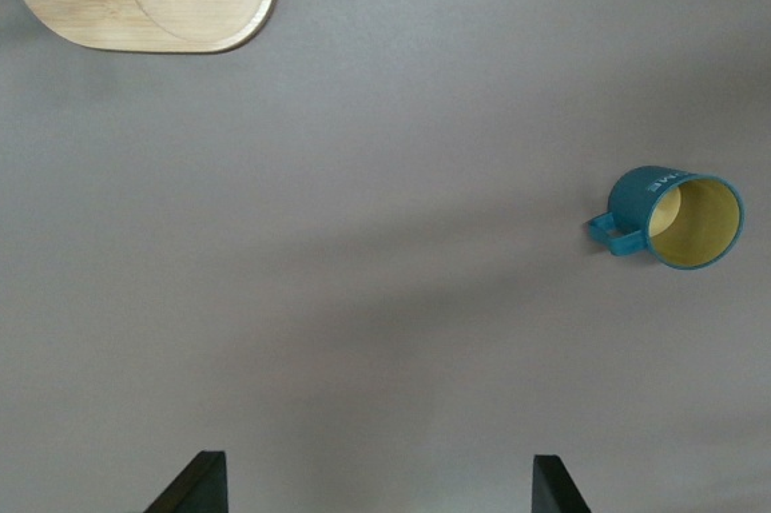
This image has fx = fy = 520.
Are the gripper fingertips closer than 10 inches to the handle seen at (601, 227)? Nope.
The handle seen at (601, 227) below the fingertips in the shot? Nope.
